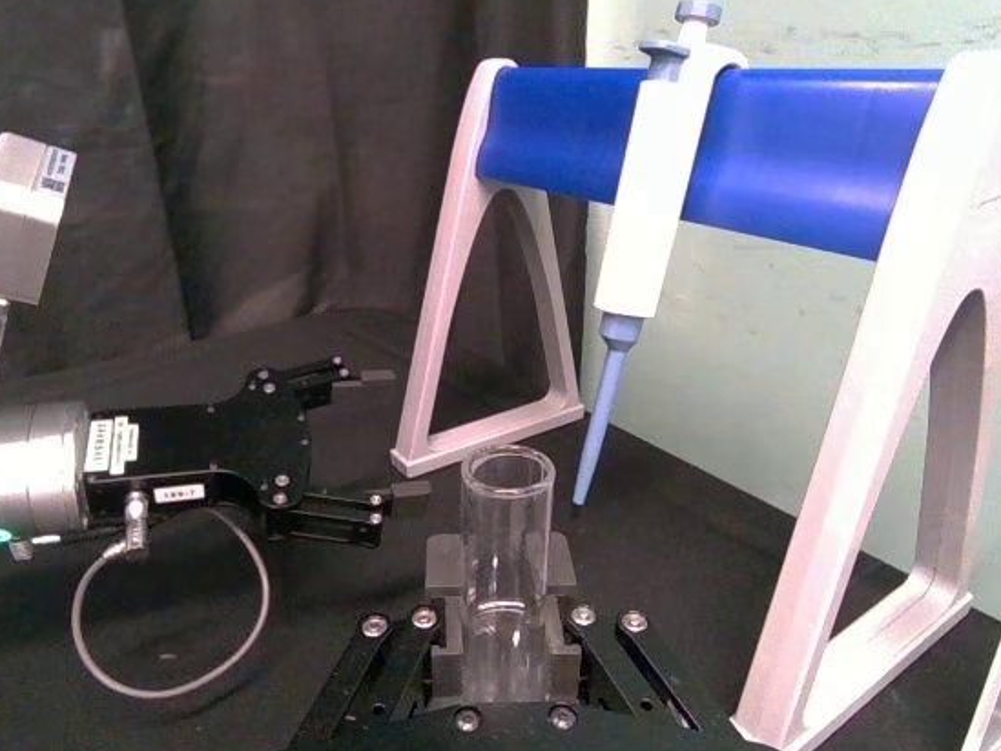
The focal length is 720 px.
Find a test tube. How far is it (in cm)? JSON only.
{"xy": [505, 514], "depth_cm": 14.1}
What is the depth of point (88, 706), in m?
0.34
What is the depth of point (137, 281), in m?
0.71
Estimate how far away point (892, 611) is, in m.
0.36
